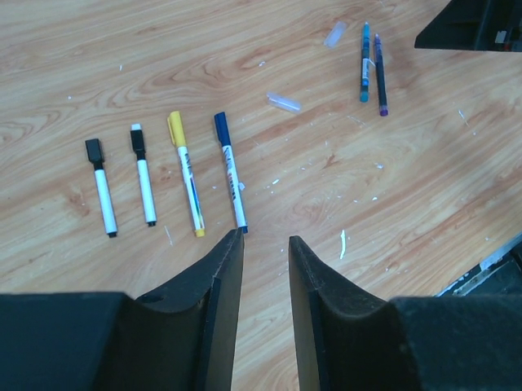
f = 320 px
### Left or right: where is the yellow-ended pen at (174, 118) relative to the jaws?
left

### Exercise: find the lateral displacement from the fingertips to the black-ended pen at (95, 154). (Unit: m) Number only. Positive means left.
+0.178

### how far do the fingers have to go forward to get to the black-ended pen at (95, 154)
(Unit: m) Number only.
0.157

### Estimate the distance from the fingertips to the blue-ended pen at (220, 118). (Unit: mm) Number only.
243

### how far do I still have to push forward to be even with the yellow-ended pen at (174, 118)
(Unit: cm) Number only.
20.8

